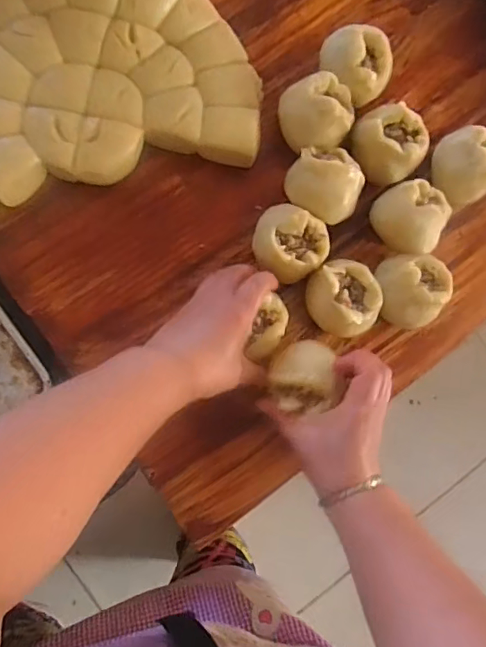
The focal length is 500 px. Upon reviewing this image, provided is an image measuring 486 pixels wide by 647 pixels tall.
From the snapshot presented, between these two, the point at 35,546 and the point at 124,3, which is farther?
the point at 124,3

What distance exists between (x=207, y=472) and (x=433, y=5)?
58.4 centimetres

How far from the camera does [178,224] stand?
52.4 cm

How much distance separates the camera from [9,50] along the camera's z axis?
0.479 meters

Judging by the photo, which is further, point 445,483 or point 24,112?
point 445,483

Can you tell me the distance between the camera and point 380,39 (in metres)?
0.517

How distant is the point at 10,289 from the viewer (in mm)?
492

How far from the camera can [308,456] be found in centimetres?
45.8

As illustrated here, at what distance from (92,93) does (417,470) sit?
1.271 metres

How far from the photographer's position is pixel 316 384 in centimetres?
47.0

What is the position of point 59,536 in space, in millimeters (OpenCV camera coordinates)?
(-112, 130, 302)

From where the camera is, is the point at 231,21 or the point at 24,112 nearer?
the point at 24,112

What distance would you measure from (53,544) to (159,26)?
0.463m

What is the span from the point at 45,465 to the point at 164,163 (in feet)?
1.131

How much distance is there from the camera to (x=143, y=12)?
0.486 m

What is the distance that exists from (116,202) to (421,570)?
43.0cm

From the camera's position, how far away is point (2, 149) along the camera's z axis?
1.524ft

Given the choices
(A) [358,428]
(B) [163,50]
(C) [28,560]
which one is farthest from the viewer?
(B) [163,50]

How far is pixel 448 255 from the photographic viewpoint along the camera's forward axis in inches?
22.38

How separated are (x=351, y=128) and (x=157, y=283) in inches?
10.05

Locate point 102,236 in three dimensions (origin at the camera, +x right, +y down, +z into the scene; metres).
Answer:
(-0.141, -0.087, 0.509)

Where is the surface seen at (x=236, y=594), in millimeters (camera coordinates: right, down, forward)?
(-8, 336, 609)

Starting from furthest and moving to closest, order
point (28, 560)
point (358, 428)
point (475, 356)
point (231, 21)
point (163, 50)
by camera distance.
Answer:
point (475, 356) > point (231, 21) > point (163, 50) > point (358, 428) > point (28, 560)
